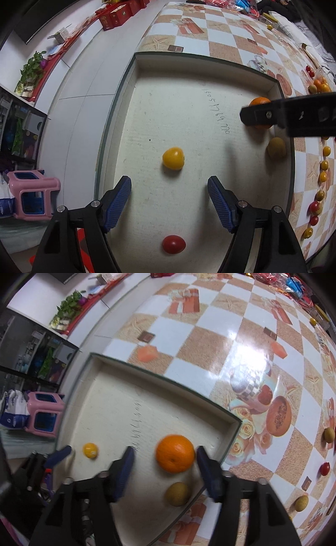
Query: Estimate how far from the lens the yellow fruit at (90,450) is. (Unit: metres) Round it.
Result: 0.15 m
Query: How far is the yellow fruit at (90,450) to the mandarin at (174,453)? (Unit: metres) Round it.
Result: 0.12 m
Query: Okay, the tray at (117,407) versus the olive-yellow fruit at (178,494): which one's closer to the camera?
Result: The olive-yellow fruit
Query: How far would I have to move to get from the olive-yellow fruit at (178,494) to the tabletop at (210,336) in a straight line? (Unit: metres) Round it.
Result: 0.20 m
Query: From where this photo was taken, how far away is the tabletop at (210,336)? (Unit: metres) Round it.
Result: 0.15 m
Query: From this vantage point, how far off is the mandarin at (174,453)? (Unit: metres) Round it.
Result: 0.11 m
Query: which is deeper the spot at (203,409) or the spot at (135,405)
Result: The spot at (135,405)
